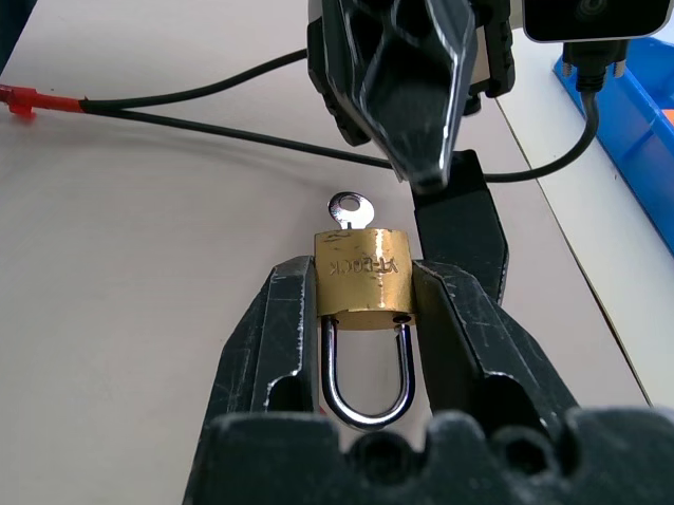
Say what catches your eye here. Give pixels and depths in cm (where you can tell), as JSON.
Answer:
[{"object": "brass padlock", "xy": [362, 276], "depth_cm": 9.7}, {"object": "key", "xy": [352, 208]}]

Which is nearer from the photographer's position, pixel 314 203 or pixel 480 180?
pixel 480 180

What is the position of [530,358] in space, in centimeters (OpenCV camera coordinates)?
(3.0, 1.7, 6.6)

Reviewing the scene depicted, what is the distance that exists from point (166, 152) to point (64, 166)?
51mm

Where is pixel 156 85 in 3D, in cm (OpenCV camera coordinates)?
(-11.5, -10.7, 26.4)

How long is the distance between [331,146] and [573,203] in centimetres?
20.7

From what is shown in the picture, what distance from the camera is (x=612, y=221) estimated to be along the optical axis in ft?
1.134

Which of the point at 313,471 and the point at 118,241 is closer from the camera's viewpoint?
the point at 313,471

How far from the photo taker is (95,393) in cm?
16.1

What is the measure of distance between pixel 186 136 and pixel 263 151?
0.152 ft

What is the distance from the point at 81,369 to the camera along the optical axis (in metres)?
0.164

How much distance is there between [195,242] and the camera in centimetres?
21.3

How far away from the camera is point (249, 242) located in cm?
22.3

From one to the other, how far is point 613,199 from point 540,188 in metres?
0.082

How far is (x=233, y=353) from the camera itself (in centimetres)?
6.7

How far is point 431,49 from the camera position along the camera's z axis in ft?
0.261

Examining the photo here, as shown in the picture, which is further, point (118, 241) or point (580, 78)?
point (118, 241)

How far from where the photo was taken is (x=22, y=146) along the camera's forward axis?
0.211 meters
